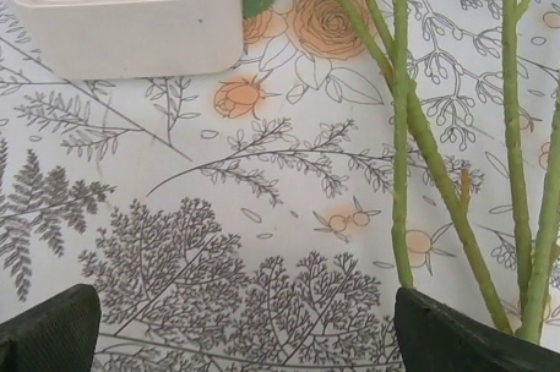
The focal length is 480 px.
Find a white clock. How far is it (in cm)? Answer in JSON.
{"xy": [110, 9], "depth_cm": 17.1}
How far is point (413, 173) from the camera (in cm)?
19.1
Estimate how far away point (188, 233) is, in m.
0.185
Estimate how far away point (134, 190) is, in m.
0.191
